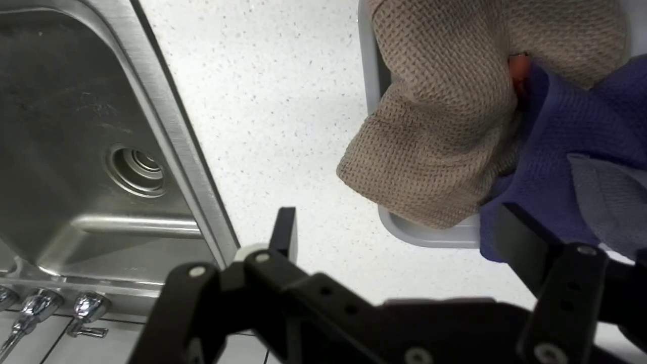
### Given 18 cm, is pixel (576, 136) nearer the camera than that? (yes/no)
No

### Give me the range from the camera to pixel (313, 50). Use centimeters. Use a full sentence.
The z-distance from the camera to pixel (313, 50) is 30.1 cm.

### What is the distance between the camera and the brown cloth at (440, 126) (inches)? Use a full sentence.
The camera sees the brown cloth at (440, 126) at a depth of 10.8 in.

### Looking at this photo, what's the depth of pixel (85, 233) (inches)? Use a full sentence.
Pixel (85, 233) sits 28.0 in from the camera.

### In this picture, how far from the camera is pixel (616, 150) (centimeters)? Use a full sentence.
The depth of pixel (616, 150) is 25.3 cm.

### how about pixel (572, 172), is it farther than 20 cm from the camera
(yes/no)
Yes

